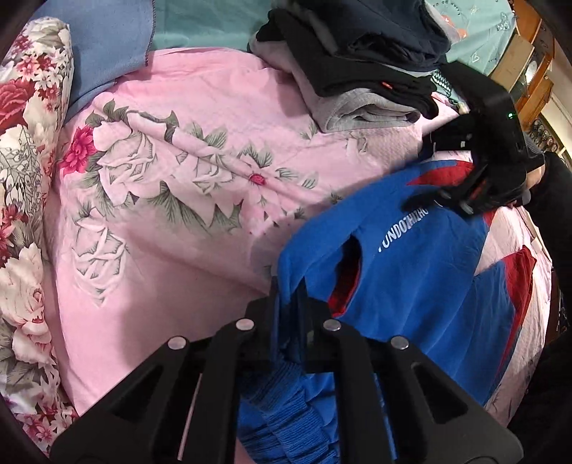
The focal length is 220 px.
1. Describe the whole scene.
A blue garment with red trim and white lettering lies on a pink sheet printed with flowers, and a black gripper reaches in from the bottom. A stack of folded dark and grey clothes sits at the top, with a floral fabric along the left side. On the right, another black robotic gripper is over the garment.
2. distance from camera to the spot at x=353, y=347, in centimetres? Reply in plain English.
Around 6.4cm.
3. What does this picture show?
Two black grippers are at work on a blue and red garment spread on a pink floral sheet, near a pile of folded clothes.
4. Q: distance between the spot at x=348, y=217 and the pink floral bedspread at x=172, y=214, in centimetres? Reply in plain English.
About 12.7cm apart.
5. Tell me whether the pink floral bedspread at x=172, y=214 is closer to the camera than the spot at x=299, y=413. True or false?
false
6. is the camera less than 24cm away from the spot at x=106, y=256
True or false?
true
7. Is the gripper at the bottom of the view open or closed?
Mostly closed, on blue fabric
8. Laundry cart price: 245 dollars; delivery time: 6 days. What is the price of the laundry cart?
The laundry cart costs 245 dollars.
